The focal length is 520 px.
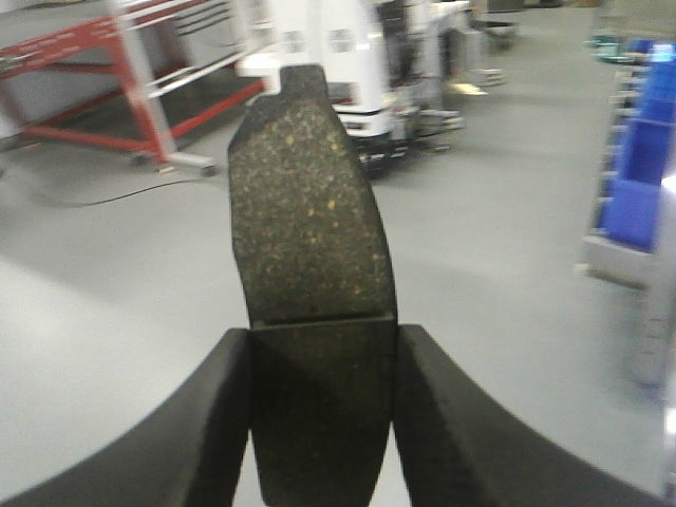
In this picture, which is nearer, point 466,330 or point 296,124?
point 296,124

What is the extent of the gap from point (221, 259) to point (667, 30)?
1.57 metres

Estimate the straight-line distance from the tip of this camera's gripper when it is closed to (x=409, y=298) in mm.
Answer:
1560

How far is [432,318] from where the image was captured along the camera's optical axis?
1.56 m

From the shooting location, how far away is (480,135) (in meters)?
2.47

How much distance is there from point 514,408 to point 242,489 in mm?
681

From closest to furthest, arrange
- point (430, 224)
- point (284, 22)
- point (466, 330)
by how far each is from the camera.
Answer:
point (466, 330), point (430, 224), point (284, 22)

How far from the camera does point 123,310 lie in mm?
1852

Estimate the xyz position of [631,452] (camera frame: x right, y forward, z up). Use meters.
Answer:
(0.670, 1.147, -0.488)

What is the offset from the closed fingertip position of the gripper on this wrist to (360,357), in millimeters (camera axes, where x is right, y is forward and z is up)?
(7, -6, 2)

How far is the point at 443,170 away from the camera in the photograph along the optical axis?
226.0 centimetres

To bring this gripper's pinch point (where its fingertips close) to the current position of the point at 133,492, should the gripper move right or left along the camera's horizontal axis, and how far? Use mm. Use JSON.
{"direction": "left", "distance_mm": 22}

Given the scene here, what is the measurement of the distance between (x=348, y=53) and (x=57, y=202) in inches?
66.26

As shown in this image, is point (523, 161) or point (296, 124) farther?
point (523, 161)

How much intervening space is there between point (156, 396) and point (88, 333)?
1.474ft

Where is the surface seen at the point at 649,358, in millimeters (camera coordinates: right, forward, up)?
(770, 1249, -306)

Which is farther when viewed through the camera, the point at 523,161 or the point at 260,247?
the point at 523,161

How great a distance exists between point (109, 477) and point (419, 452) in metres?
0.06

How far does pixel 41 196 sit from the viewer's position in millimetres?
2765

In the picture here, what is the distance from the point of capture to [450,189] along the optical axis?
2.12 metres

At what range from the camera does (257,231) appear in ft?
0.38

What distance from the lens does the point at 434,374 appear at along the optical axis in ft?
0.31

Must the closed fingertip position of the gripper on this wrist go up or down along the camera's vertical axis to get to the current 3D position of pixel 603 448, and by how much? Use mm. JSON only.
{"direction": "down", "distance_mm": 456}

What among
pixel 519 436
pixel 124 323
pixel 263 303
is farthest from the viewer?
pixel 124 323

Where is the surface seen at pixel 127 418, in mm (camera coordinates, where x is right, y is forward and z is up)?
(-545, 1443, -519)

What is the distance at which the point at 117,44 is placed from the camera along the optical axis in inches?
95.45

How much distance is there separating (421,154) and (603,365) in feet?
4.30
